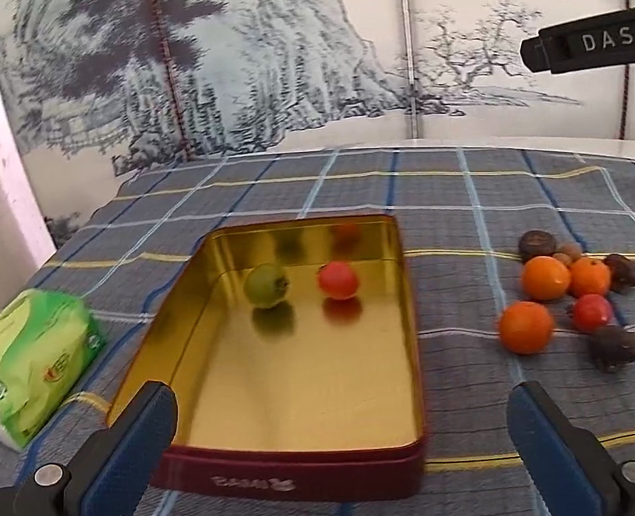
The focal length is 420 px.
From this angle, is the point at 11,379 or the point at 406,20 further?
the point at 406,20

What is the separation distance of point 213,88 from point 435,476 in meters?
0.817

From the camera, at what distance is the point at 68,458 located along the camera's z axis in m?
0.209

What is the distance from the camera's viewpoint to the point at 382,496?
191mm

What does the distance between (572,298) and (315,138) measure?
0.665 m

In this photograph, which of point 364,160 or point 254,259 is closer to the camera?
point 254,259

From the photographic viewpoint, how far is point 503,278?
34.0cm

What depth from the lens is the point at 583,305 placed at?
0.262 m

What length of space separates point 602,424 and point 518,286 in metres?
0.152

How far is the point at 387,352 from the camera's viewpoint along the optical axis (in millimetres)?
291

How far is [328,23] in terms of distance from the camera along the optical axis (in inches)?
28.82

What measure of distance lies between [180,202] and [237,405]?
0.413 meters

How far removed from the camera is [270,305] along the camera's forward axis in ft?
1.111

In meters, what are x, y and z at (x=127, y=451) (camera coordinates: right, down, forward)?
(-0.042, 0.041, 0.077)

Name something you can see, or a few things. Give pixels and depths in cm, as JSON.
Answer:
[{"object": "green fruit", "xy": [266, 285], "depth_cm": 33.4}, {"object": "gold-lined red tin", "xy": [298, 465], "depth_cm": 17.8}, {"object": "green tissue pack", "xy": [27, 366], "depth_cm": 25.2}, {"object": "painted screen", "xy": [346, 10], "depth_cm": 71.7}, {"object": "red fruit", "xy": [337, 280], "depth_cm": 33.7}]

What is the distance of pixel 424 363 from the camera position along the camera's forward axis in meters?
0.277

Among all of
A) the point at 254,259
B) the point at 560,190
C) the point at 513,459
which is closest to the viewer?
the point at 513,459

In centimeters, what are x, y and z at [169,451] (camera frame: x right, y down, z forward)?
(-7.6, 9.7, 18.8)
